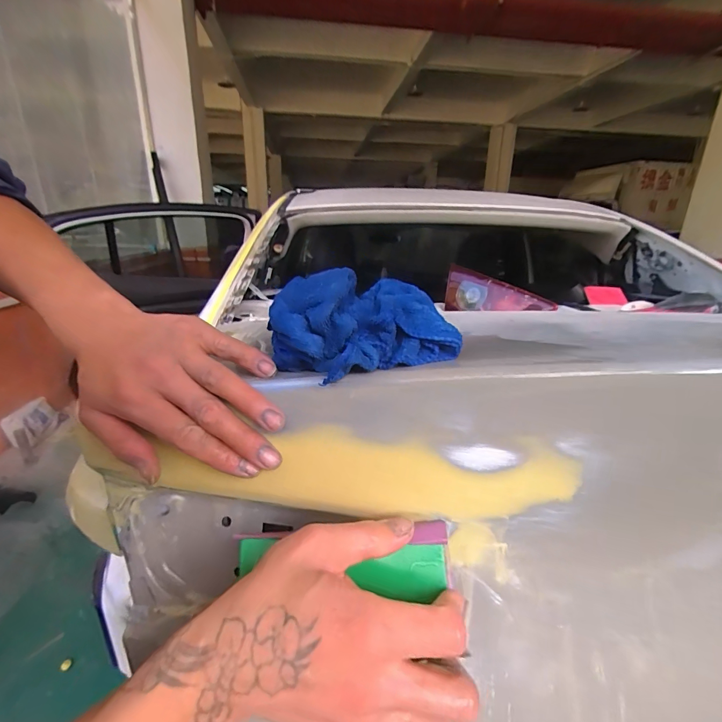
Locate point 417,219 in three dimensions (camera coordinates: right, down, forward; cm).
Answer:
(16.6, -41.5, 111.4)

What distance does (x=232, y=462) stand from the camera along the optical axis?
0.253 m

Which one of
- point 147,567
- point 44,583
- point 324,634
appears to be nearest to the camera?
point 324,634

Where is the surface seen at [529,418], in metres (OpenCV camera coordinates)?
(0.103, 0.035, 0.233)

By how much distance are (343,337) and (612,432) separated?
6.93 inches

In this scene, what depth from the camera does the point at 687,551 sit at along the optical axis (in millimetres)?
253

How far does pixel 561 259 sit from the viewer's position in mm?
1857

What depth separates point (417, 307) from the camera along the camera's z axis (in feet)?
0.824

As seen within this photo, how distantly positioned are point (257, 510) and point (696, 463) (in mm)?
314

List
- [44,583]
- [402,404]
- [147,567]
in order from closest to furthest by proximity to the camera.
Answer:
[402,404] → [147,567] → [44,583]

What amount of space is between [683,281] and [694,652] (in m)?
1.189

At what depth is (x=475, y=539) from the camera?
0.259 m

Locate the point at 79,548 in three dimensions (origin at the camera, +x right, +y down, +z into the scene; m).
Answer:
(-1.190, 0.793, 1.605)

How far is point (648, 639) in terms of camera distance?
0.810 feet

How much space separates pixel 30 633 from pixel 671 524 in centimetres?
187.1

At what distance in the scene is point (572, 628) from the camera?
9.81 inches

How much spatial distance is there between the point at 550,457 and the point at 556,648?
127 millimetres

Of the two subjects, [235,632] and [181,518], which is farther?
[181,518]

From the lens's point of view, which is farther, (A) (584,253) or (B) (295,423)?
(A) (584,253)

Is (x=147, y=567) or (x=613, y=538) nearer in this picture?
(x=613, y=538)

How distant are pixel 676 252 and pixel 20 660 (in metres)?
2.351

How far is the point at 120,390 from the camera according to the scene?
0.807 ft

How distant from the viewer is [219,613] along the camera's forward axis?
0.642ft
